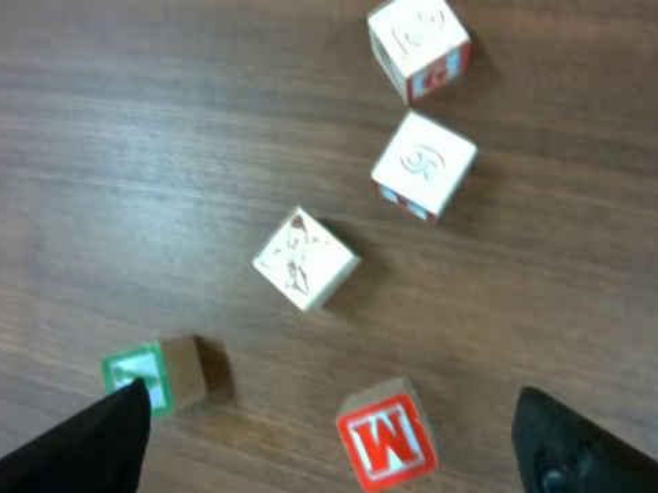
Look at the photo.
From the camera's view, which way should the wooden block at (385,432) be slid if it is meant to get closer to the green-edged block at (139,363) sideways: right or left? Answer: left
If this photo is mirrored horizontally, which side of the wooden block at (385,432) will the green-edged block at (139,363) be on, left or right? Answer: right
